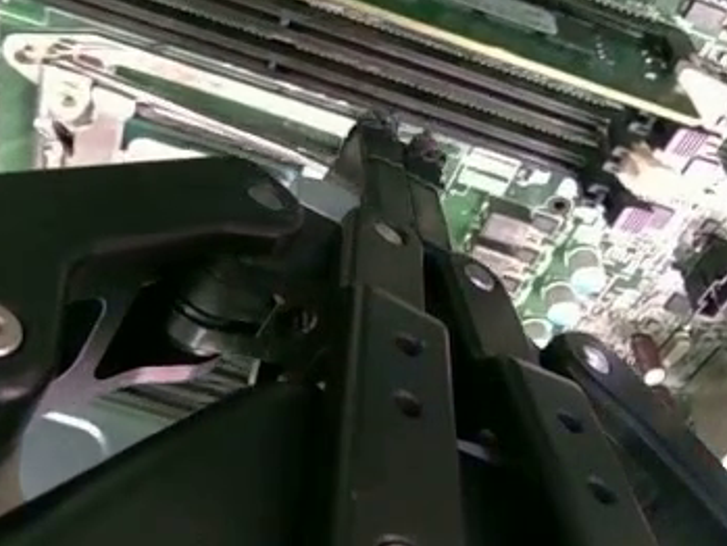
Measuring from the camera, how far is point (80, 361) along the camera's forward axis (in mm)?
93

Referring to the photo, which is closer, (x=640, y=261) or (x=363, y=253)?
(x=363, y=253)

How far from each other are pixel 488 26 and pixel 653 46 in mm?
39

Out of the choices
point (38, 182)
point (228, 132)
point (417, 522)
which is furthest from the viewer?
point (228, 132)

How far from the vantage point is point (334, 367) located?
8.7 centimetres

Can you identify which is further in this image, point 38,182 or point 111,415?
point 111,415

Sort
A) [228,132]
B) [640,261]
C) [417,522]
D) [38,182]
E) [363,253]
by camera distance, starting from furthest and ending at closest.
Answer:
1. [640,261]
2. [228,132]
3. [363,253]
4. [38,182]
5. [417,522]

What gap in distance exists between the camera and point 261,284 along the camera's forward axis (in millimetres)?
108

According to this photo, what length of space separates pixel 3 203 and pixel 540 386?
0.208ft

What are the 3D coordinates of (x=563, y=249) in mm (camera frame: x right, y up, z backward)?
(48, 6, -202)

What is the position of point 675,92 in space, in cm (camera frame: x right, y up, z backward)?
(5.4, 3.1, -14.5)

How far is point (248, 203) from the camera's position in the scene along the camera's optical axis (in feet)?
0.358

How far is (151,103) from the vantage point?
0.178 metres

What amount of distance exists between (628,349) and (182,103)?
13.1 centimetres

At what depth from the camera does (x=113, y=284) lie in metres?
0.092

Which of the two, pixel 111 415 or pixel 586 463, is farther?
pixel 111 415

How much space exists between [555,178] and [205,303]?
10.8cm

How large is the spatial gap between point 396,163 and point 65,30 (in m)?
0.081

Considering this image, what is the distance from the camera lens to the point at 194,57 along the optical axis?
0.570 ft

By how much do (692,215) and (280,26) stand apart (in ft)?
0.339

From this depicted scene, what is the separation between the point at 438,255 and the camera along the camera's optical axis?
5.07 inches

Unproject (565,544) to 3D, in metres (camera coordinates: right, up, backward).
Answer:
(0.018, -0.025, -0.077)

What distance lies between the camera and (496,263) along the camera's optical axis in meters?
0.198
